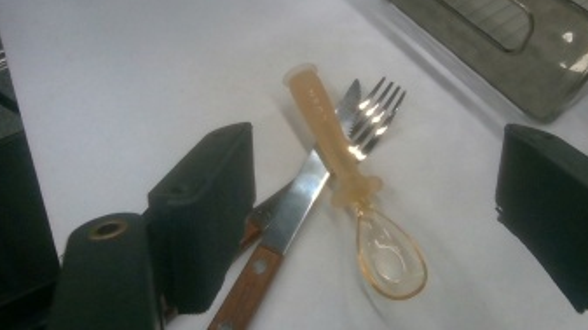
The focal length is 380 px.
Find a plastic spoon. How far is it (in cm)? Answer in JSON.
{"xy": [391, 264], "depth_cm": 17.9}
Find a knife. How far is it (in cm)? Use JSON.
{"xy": [243, 301], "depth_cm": 16.1}
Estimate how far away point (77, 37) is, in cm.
26.2
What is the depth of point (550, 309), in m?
0.168
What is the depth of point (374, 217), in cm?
19.1
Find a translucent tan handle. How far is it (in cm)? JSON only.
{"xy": [358, 185], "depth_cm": 18.6}
